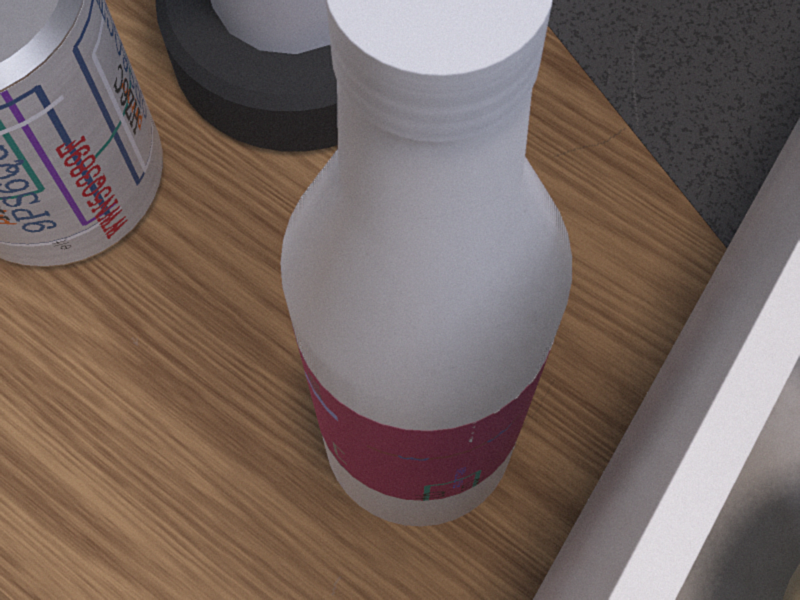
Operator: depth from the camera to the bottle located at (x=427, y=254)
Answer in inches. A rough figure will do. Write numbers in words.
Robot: eight inches
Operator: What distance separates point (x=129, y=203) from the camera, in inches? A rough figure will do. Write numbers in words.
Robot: fifteen inches
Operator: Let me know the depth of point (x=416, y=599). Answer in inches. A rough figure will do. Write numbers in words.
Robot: fourteen inches
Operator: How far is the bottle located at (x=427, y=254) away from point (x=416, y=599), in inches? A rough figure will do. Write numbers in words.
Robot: seven inches
